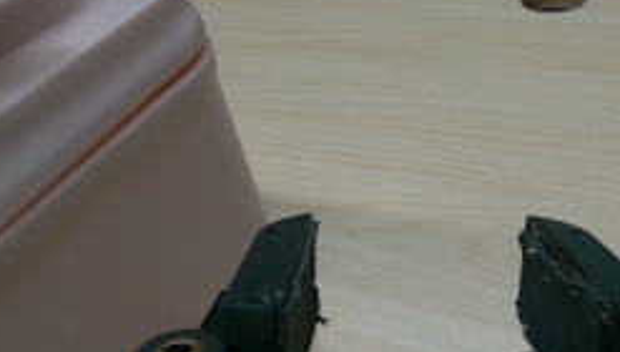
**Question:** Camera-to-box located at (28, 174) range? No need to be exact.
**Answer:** approx. 124 mm

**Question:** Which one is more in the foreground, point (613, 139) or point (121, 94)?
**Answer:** point (121, 94)

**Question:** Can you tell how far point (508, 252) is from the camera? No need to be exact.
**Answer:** approx. 237 mm

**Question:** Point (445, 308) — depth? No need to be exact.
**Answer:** approx. 222 mm

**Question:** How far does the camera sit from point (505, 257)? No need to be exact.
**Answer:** approx. 235 mm

